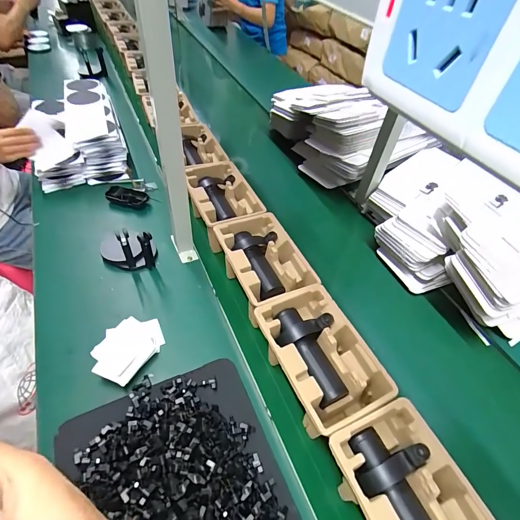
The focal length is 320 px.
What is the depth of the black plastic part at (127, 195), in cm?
87.5
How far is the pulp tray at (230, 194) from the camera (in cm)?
80.5
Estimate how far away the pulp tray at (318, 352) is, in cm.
55.8
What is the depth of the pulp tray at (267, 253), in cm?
69.1
